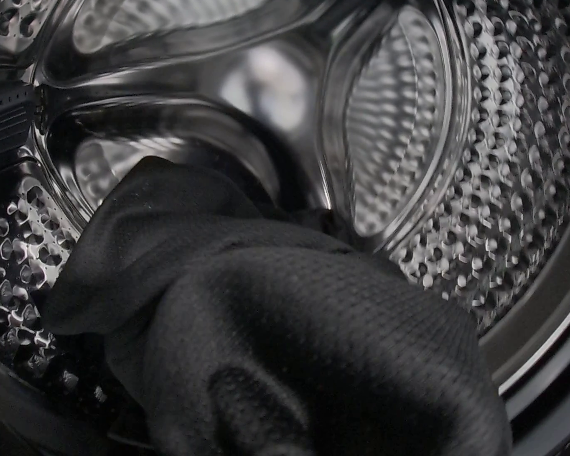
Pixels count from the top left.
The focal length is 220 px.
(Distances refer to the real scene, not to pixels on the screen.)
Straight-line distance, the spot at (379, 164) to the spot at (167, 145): 9 inches.
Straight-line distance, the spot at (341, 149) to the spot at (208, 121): 5 inches.
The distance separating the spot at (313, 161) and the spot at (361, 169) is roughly 3 inches.
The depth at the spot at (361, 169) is 9 inches.
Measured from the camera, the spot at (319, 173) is 8 inches away.
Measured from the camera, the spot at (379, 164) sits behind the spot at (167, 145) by 3 inches.
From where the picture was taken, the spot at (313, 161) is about 8 inches away.
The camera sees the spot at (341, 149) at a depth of 8 inches.
